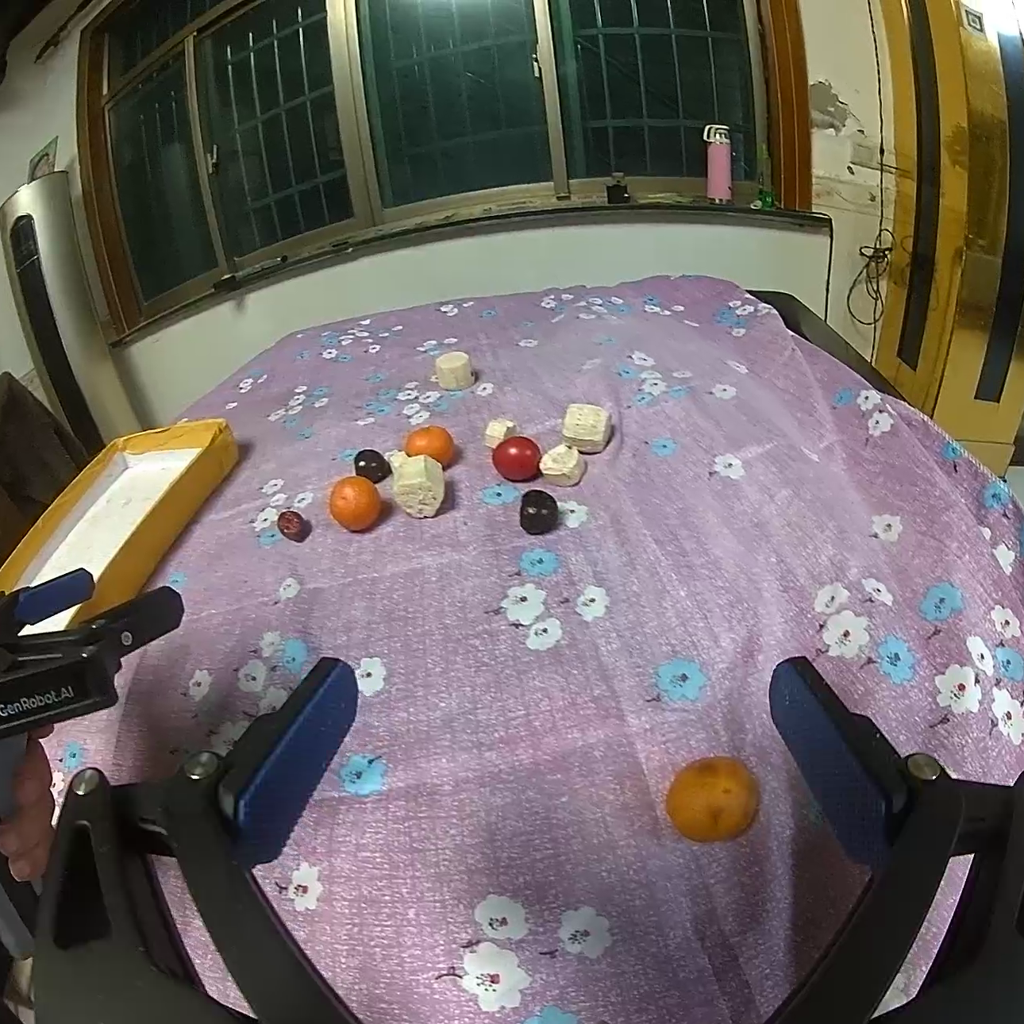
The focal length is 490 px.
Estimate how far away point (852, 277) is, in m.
1.120
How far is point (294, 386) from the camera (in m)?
0.531
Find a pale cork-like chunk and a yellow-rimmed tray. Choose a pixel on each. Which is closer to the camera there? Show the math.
Pale cork-like chunk: at (587, 424), depth ≈ 32.2 cm
Yellow-rimmed tray: at (163, 467), depth ≈ 40.6 cm
Comparison: 32.2 < 40.6
Closer to the camera: pale cork-like chunk
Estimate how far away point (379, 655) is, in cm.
22.1
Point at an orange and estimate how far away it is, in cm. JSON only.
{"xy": [710, 804], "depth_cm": 13.2}
